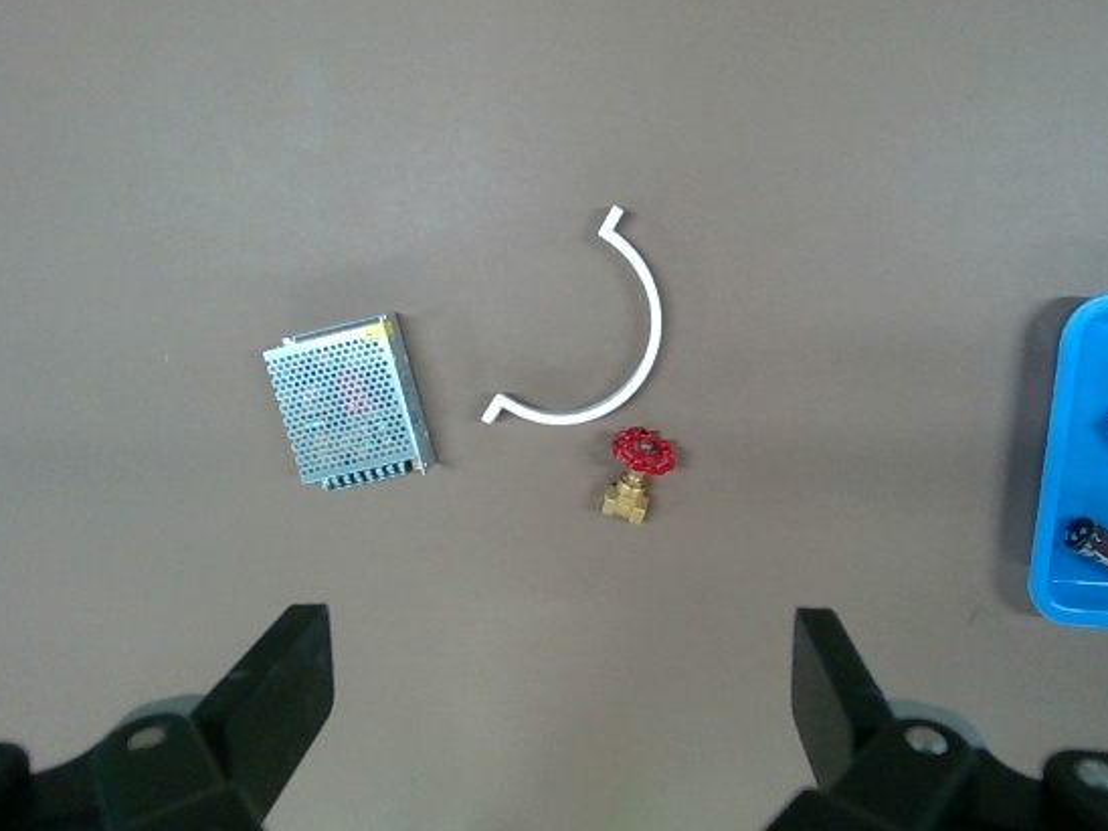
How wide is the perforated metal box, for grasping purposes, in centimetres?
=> 10.6 centimetres
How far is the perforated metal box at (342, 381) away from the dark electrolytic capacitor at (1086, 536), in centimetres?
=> 59.0 centimetres
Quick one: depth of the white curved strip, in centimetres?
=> 60.0 centimetres
